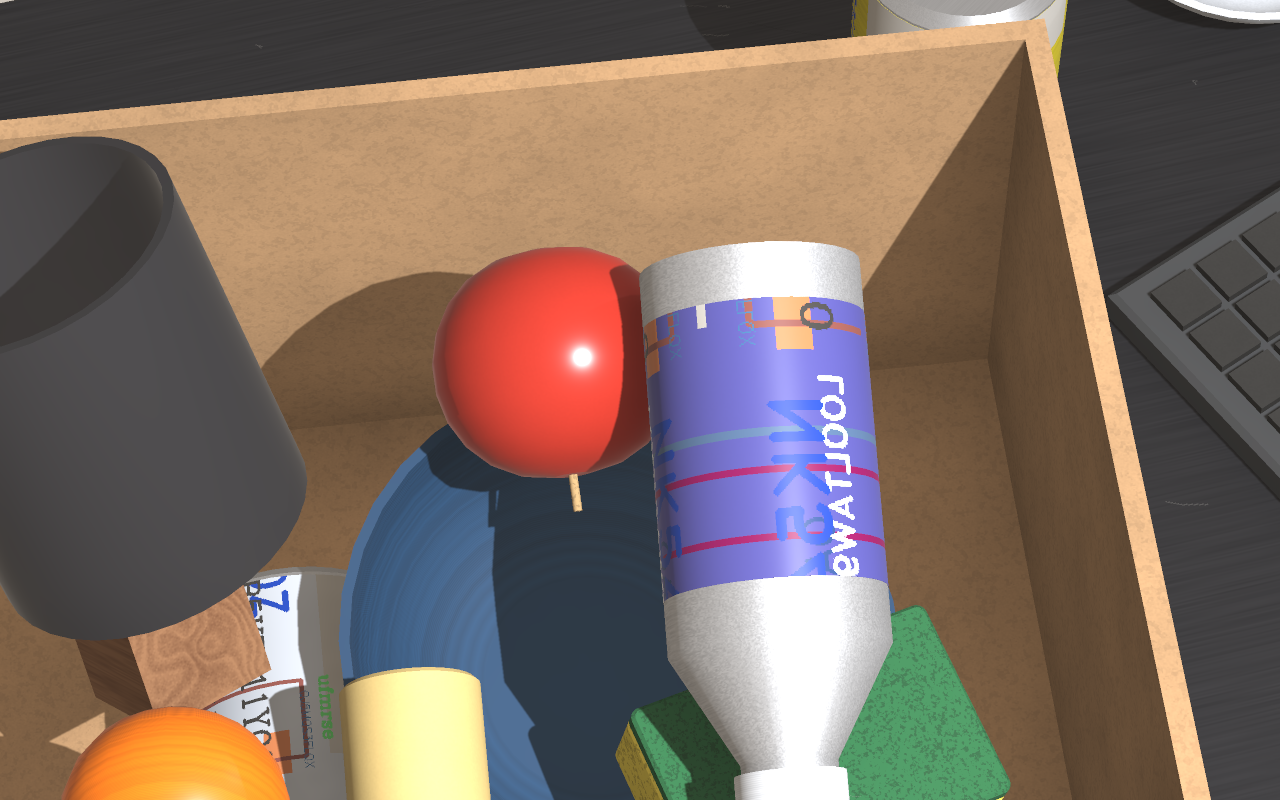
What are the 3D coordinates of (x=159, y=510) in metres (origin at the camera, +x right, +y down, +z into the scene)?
(-0.127, 0.029, 1.050)

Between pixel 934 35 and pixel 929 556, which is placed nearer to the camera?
pixel 934 35

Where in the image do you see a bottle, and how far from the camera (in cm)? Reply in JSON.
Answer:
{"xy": [768, 502], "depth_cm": 103.5}

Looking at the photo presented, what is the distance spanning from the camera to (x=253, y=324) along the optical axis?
120.4cm

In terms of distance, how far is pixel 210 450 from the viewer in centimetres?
105.3

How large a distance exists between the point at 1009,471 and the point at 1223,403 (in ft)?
0.231

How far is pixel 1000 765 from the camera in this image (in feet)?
3.583

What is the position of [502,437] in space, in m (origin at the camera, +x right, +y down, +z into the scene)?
(-0.038, 0.010, 1.086)

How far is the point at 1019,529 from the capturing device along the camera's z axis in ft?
4.050

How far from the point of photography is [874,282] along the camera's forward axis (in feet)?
4.015

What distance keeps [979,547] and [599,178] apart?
176 millimetres

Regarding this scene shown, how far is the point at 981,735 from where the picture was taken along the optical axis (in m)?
1.095

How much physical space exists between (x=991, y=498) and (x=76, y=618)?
1.025ft

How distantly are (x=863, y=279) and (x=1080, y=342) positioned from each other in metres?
0.147

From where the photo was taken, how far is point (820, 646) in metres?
1.031

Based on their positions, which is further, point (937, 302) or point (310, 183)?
point (937, 302)

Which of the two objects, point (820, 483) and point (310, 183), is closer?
point (820, 483)

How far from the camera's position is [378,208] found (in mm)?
1161
